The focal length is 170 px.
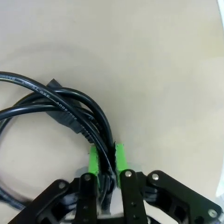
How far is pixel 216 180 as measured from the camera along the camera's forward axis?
22.6 cm

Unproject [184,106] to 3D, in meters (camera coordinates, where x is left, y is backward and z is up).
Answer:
(-0.076, -0.165, 0.006)

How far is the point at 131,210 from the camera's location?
75mm

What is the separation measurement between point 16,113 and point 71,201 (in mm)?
73

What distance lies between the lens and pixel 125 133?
159 mm

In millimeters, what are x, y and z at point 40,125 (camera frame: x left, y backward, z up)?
(63, -139, -12)

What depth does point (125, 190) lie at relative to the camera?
0.296 ft

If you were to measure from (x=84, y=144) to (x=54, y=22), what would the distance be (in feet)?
0.363

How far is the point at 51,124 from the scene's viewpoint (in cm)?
14.1

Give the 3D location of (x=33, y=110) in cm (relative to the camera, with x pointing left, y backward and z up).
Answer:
(5.7, -11.5, 0.2)

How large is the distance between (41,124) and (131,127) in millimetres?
82

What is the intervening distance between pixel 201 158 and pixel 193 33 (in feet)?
0.507

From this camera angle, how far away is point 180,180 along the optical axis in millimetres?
201

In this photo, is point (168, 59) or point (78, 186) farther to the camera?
point (168, 59)

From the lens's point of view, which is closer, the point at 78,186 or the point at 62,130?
the point at 78,186

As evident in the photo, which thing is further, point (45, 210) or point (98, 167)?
point (98, 167)

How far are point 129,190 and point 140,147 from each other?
81 mm

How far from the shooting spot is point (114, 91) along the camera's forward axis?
5.68 inches

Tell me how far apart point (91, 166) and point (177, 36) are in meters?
0.136

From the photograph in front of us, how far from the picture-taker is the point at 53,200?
0.279ft

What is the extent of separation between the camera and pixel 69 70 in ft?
0.429

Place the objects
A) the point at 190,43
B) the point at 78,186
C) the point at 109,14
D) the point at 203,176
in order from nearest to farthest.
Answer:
the point at 78,186 < the point at 109,14 < the point at 190,43 < the point at 203,176

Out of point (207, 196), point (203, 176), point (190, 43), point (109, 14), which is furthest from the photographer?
point (207, 196)
